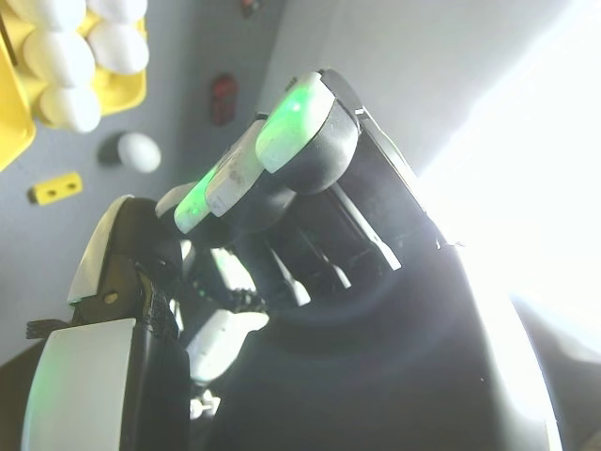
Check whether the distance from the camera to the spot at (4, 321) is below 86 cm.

yes

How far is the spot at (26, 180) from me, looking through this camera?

about 28.4 cm

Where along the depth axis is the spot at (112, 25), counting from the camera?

about 20.8 cm

